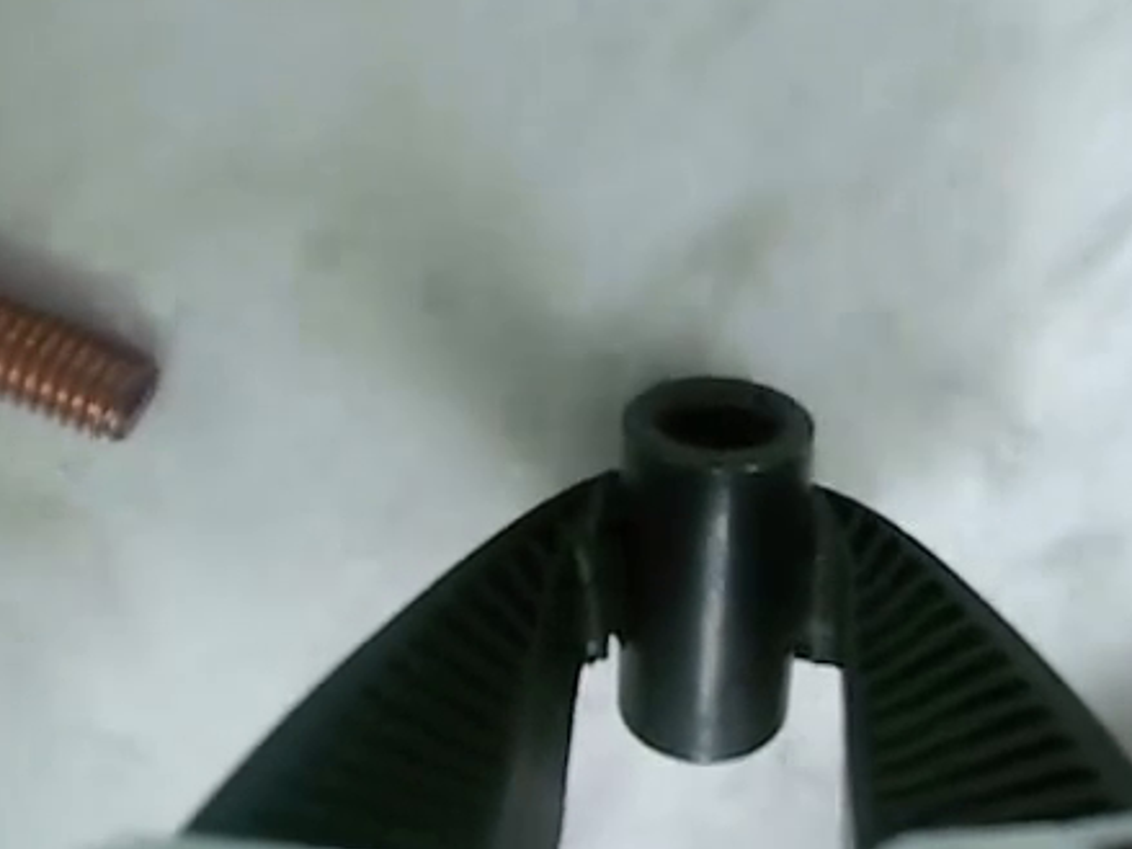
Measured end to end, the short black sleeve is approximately 39 mm.
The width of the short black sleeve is 19 mm.
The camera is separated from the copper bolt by 110 mm.
